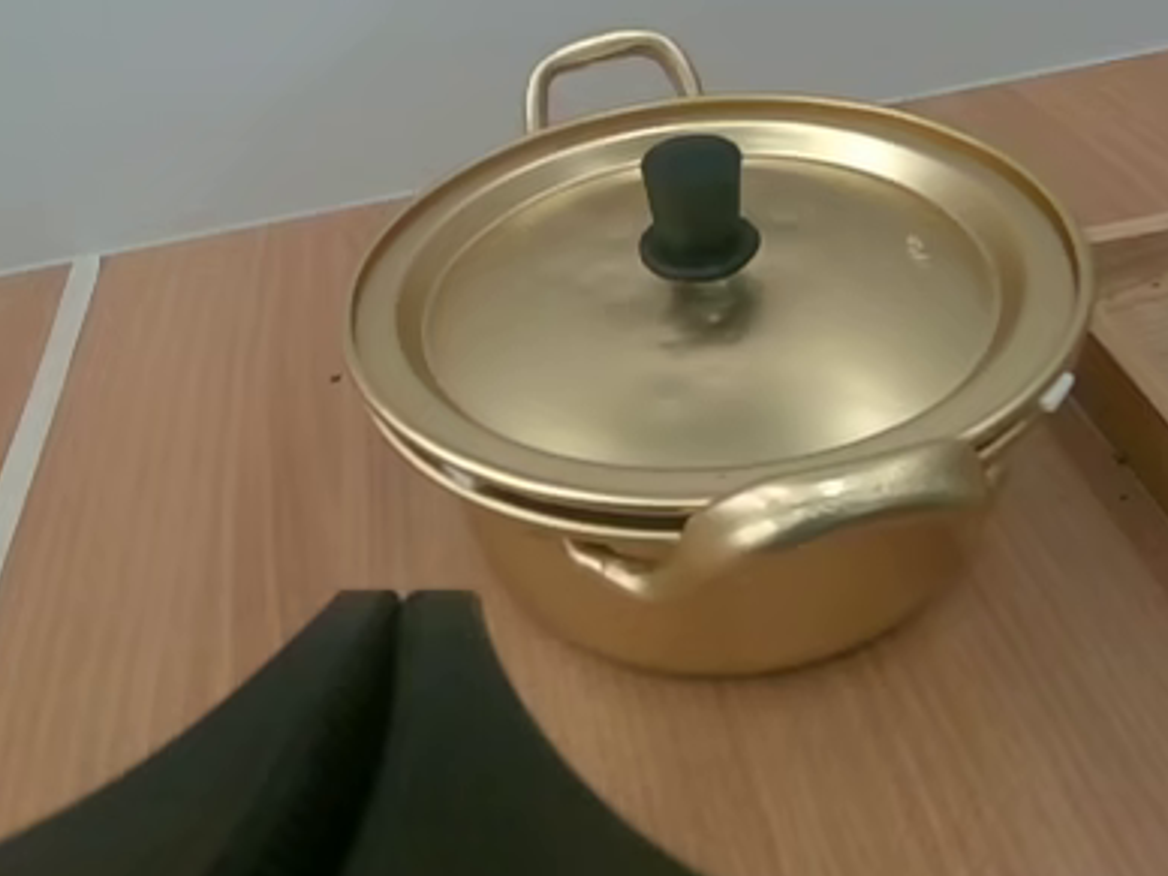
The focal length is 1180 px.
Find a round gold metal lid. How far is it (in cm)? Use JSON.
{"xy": [907, 305], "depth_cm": 25.5}
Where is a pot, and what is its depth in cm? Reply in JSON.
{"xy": [720, 350], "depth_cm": 24.7}
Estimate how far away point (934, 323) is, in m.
0.250
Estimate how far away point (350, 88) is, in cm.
45.6
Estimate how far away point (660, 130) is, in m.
0.335
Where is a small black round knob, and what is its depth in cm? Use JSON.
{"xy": [699, 236], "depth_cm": 26.2}
